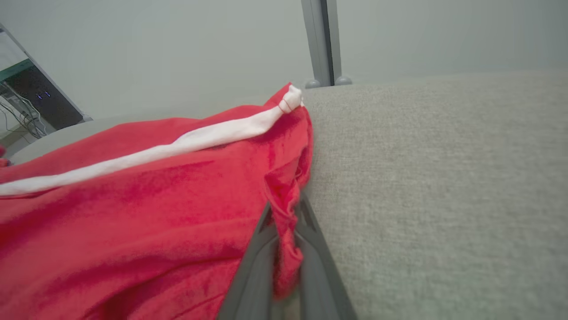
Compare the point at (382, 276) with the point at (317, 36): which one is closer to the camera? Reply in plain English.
That would be the point at (382, 276).
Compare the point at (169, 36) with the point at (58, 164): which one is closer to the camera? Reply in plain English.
That would be the point at (58, 164).
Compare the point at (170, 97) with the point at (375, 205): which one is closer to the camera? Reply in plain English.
That would be the point at (375, 205).
